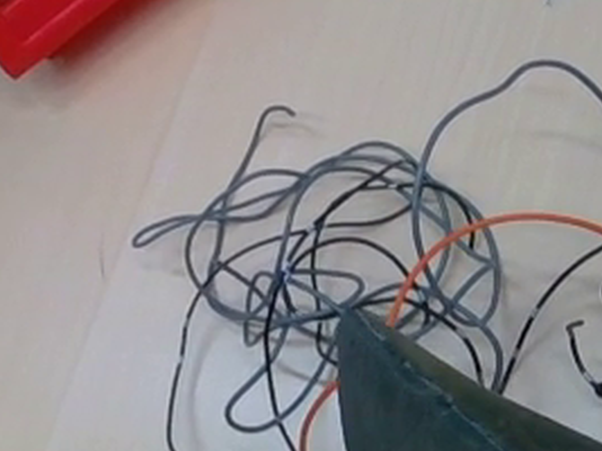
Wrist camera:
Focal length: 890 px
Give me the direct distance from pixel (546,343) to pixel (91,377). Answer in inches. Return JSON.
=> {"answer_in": 6.4}
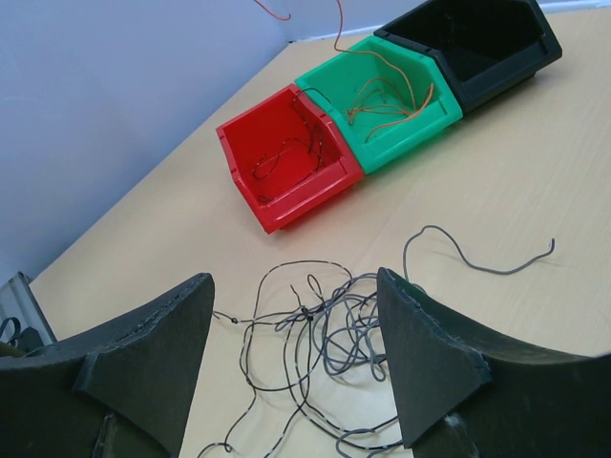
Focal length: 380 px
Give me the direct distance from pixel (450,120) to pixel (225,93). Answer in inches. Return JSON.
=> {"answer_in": 22.0}
